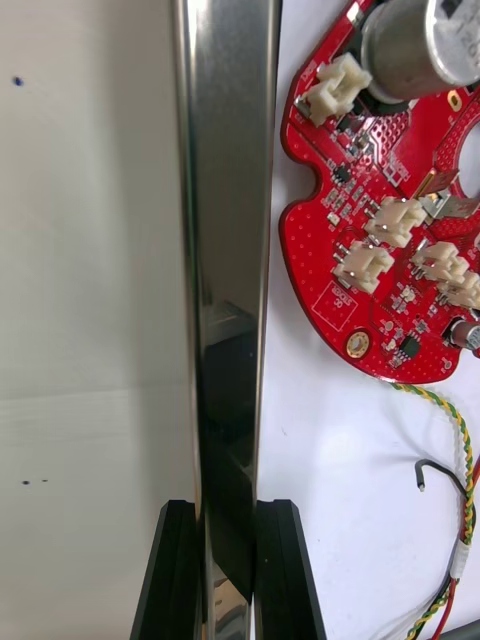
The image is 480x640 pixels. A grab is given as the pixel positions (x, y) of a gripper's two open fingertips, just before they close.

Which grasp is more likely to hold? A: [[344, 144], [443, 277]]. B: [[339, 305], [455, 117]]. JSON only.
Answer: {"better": "A", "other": "blocked"}

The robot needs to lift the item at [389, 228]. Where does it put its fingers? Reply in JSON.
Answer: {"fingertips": [[365, 182], [421, 257]]}

